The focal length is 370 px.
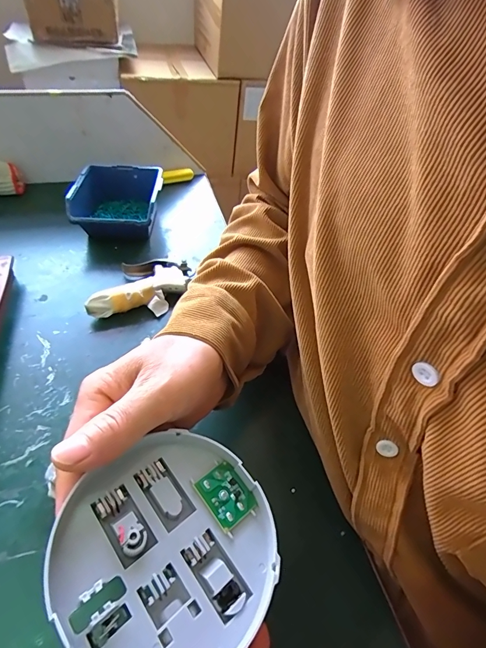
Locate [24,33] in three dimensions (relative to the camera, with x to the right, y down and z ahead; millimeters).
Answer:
(-758, -1013, 1219)

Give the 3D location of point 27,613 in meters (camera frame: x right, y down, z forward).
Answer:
(-0.134, 0.179, 0.237)

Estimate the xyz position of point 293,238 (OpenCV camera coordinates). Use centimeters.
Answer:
(3.4, -5.8, 25.0)

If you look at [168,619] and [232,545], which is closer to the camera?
[168,619]

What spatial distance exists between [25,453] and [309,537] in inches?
10.30

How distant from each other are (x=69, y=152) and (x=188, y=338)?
1.697 ft

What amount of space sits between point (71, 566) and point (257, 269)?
0.783ft

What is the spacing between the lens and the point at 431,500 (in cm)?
20.5

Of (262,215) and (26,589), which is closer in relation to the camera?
(26,589)

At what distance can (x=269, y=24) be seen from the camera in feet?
3.962

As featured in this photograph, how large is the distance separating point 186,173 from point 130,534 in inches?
22.95

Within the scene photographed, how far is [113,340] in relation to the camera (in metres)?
0.391

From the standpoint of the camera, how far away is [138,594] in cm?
17.6

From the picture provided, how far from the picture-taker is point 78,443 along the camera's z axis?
0.186 m

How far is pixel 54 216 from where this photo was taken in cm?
54.3

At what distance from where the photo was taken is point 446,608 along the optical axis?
24.1cm

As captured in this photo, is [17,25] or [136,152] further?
[17,25]

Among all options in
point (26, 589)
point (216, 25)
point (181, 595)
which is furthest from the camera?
point (216, 25)

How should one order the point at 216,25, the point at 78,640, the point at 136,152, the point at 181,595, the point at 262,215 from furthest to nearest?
the point at 216,25
the point at 136,152
the point at 262,215
the point at 181,595
the point at 78,640

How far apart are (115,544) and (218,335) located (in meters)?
0.128

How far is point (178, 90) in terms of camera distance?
4.139 ft

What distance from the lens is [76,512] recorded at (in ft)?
0.621

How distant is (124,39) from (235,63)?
0.415 m
